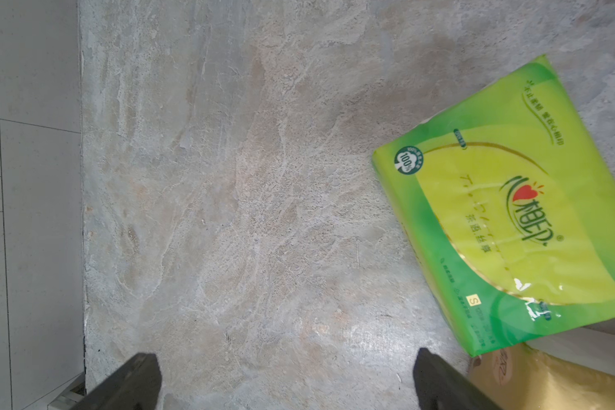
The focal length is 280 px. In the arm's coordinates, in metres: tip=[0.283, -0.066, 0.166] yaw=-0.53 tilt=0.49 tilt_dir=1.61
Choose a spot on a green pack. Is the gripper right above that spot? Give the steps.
Green pack: pixel (536, 257)
Going straight down, the gripper lands at: (338, 254)
Gap right in the image: about 0.109 m
Gap up in the image: about 0.021 m
Image right, in the arm's axes = (cos(yaw), sin(yaw)) = (cos(-0.53), sin(-0.53)) = (0.863, -0.506)
Image up, in the arm's axes = (-sin(yaw), cos(yaw)) = (0.506, 0.863)
Move = gap right * image right + gap up * image up = 0.109 * (0.863, -0.506) + 0.021 * (0.506, 0.863) = (0.105, -0.037) m
New position = tip + move = (0.283, -0.066) + (0.105, -0.037) = (0.388, -0.103) m
Distance to move = sqrt(0.105^2 + (-0.037)^2) = 0.111 m
Lined up (within 0.02 m)? 0.111 >= 0.02, so no
